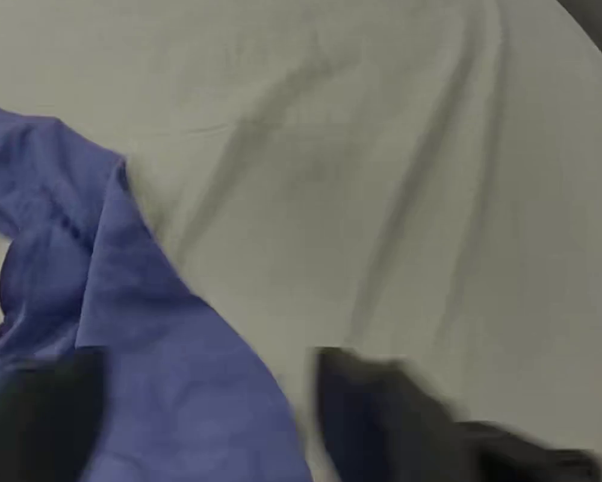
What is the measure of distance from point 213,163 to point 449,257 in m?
0.174

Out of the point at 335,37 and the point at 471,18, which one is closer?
the point at 335,37

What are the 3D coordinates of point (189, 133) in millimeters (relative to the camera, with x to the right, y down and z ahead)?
(-80, -79, 232)

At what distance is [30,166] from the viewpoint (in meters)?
0.188

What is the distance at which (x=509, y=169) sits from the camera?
265 millimetres

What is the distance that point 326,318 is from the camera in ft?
0.645

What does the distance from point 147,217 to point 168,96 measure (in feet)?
0.365

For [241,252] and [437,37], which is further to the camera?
[437,37]

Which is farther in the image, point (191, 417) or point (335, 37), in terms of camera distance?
point (335, 37)

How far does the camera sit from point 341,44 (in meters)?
0.297

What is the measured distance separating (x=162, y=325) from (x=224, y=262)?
51 millimetres

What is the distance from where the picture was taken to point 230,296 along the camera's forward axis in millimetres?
193

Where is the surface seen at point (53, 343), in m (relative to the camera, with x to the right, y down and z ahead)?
(-0.144, 0.068, 0.164)

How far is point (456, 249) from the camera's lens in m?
0.227

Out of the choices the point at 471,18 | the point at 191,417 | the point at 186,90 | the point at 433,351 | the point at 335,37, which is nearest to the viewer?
the point at 191,417

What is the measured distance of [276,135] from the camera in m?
0.241

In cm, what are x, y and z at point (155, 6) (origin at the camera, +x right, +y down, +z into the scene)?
(-15.1, -26.5, 29.7)

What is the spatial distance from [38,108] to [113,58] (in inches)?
3.47

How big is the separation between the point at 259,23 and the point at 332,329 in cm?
29.1

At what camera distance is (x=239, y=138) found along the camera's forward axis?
0.235m

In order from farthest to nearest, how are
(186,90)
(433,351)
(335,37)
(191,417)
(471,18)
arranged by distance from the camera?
(471,18), (335,37), (186,90), (433,351), (191,417)

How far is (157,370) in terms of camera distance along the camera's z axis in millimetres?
165

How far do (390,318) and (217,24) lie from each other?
0.306 meters
